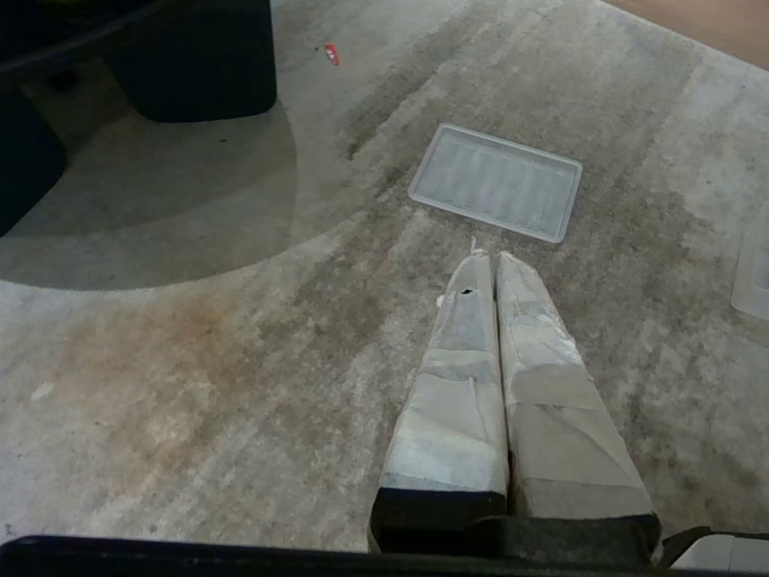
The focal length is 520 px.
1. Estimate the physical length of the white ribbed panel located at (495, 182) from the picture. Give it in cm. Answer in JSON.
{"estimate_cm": 27.5}
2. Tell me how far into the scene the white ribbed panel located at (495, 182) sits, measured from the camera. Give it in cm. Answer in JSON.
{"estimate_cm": 90.2}
